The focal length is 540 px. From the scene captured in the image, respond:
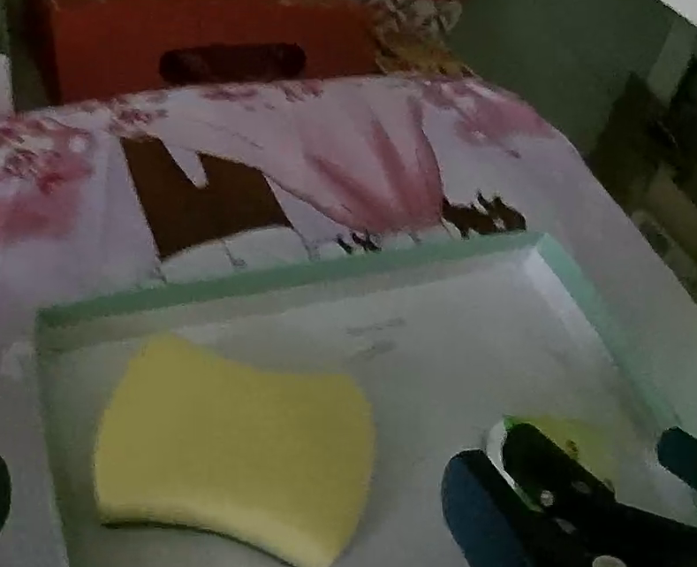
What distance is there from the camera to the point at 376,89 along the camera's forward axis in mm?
464

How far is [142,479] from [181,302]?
0.090 meters

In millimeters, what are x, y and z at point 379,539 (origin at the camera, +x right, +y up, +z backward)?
(16, -102, -204)

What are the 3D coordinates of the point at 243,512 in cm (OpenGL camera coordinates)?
(-3.3, -7.7, -16.9)

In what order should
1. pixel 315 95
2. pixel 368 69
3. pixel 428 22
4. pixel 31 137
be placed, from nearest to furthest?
1. pixel 31 137
2. pixel 315 95
3. pixel 368 69
4. pixel 428 22

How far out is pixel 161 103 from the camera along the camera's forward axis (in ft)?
1.208

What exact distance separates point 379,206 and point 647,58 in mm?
1645

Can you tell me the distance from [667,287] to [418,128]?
25.2 cm

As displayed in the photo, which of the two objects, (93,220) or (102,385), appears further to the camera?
(93,220)

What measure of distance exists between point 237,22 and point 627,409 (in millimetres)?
441

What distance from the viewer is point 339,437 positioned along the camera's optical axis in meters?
0.196

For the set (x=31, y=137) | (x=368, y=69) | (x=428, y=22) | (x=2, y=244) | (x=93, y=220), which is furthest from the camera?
(x=428, y=22)

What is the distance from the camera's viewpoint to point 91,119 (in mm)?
336

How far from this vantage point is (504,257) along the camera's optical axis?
1.072 feet

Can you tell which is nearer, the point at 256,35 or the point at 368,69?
the point at 256,35

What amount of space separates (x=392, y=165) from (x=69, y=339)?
25.6cm

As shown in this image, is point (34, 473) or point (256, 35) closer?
point (34, 473)

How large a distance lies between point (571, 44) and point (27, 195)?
1357 mm

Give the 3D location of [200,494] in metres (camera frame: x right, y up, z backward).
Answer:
(-0.047, -0.070, -0.167)

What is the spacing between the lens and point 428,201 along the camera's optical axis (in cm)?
37.0

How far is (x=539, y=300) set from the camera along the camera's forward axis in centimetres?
33.0

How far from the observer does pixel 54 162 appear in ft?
0.973

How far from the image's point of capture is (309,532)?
0.171 metres
